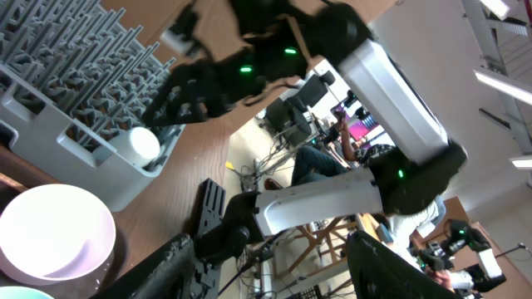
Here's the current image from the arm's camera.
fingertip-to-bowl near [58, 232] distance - 0.373 m
